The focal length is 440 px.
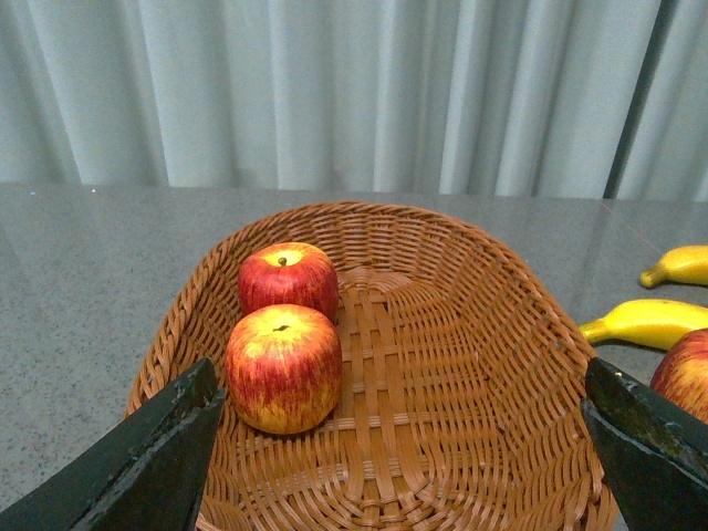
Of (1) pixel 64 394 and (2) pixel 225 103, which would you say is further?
(2) pixel 225 103

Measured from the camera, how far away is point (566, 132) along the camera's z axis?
628 mm

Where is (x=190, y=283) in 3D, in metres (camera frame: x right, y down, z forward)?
(-0.110, 0.008, 0.298)

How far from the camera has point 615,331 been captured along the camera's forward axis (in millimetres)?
340

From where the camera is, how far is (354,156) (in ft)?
2.179

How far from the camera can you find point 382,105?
1.943 ft

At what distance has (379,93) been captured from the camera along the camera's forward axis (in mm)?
586

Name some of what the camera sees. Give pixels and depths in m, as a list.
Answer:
- redder apple [289, 280]: 0.287 m
- yellower apple [284, 368]: 0.226 m

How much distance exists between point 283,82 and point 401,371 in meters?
0.433

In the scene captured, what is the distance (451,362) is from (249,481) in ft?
0.509

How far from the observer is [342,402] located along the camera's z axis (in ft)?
0.905

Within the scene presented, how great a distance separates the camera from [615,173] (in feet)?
2.120

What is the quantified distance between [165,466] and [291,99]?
0.578m

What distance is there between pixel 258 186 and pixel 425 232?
381 mm

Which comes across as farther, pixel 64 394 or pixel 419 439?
pixel 64 394

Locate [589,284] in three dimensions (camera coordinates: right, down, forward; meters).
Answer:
(0.230, 0.013, 0.430)

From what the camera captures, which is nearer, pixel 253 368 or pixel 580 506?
pixel 580 506

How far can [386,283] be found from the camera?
0.394 m
